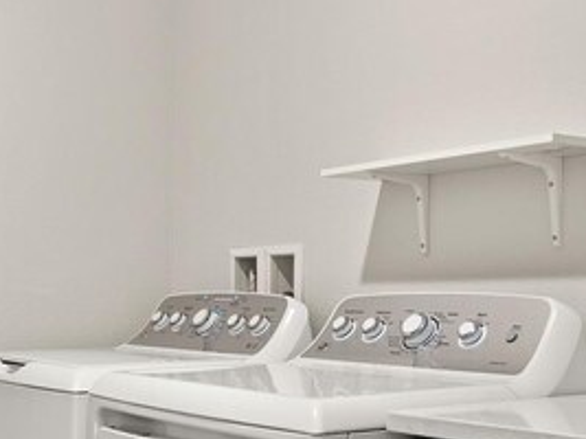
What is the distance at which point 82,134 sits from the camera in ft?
9.10

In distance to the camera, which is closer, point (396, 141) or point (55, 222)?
point (396, 141)

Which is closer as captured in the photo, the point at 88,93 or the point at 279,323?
the point at 279,323

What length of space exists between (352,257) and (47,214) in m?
0.87

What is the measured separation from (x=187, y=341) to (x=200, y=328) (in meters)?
0.05

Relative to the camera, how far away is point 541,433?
1.22 meters

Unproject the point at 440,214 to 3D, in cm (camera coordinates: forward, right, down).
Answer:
(221, 31, -1)

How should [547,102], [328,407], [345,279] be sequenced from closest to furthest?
[328,407], [547,102], [345,279]

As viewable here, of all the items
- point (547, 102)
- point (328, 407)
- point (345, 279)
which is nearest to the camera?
point (328, 407)

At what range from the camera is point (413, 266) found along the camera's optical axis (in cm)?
225

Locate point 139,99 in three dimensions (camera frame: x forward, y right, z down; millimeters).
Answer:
(2908, -450, -349)

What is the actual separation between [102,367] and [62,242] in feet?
2.88

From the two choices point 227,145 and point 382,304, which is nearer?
point 382,304

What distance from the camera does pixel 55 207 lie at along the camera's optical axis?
8.88 feet

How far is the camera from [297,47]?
2566 mm

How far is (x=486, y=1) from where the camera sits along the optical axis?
2138 mm

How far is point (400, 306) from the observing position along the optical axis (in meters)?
2.07

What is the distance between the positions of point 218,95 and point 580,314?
50.1 inches

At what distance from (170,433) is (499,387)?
1.83ft

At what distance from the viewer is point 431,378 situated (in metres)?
1.80

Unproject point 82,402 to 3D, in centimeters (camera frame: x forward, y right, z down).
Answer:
(184, -40, 35)

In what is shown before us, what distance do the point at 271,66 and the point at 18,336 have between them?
982mm

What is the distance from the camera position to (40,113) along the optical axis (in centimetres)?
270
